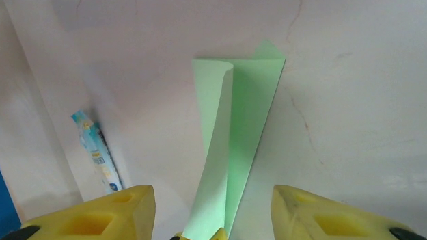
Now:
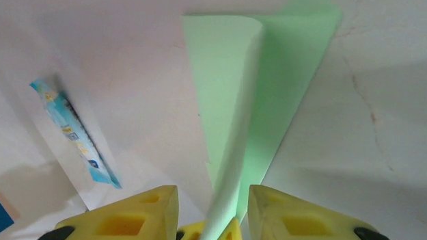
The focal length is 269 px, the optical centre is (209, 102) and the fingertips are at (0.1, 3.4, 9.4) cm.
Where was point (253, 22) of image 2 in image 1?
[227, 64]
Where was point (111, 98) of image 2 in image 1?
[136, 125]
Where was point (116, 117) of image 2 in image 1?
[138, 141]
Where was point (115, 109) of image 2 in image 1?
[137, 134]
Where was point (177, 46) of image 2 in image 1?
[187, 82]
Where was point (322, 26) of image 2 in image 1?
[274, 66]
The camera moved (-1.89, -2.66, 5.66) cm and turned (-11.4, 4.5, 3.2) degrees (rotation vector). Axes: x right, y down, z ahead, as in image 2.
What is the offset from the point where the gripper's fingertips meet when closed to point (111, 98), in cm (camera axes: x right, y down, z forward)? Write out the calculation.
Same point in image 1: (136, 125)
Lens distortion: small
With the camera's turn undone = (136, 125) rotated by (11.4, -4.5, -3.2) degrees = (113, 76)
Disparity in y = 76 - 98 = -22 px
Pixels from centre = 76 - 102 = -26 px
Depth = (focal length * move down - pixels from centre * move ahead) / disparity = (269 * (-2.66) - (-26) * 5.66) / (-22) = (-715.54 - (-147.16)) / (-22) = -568.38 / (-22) = 25.8 cm
Right of the camera = (x - centre x) * depth / focal length = (111 - 209) * 25.8 / 269 = -9.4 cm
Down from the camera = (y - centre y) * depth / focal length = (98 - 102) * 25.8 / 269 = -0.4 cm
Offset = (right, down, depth) - fingertips = (-9.4, -0.4, 25.8) - (0.1, 3.4, 9.4) = (-9.5, -3.8, 16.4) cm
Between the fingers? no
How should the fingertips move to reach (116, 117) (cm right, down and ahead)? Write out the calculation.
Same point in image 1: (138, 141)
Lens distortion: small
With the camera's turn undone = (138, 141) rotated by (11.4, -4.5, -3.2) degrees = (117, 92)
Disparity in y = 92 - 117 = -25 px
Pixels from centre = 92 - 102 = -10 px
Depth = (focal length * move down - pixels from centre * move ahead) / disparity = (269 * (-2.66) - (-10) * 5.66) / (-25) = (-715.54 - (-56.6)) / (-25) = -658.94 / (-25) = 26.4 cm
Right of the camera = (x - centre x) * depth / focal length = (116 - 209) * 26.4 / 269 = -9.1 cm
Down from the camera = (y - centre y) * depth / focal length = (117 - 102) * 26.4 / 269 = 1.5 cm
Offset = (right, down, depth) - fingertips = (-9.1, 1.5, 26.4) - (0.1, 3.4, 9.4) = (-9.2, -1.9, 17.0) cm
Between the fingers? no
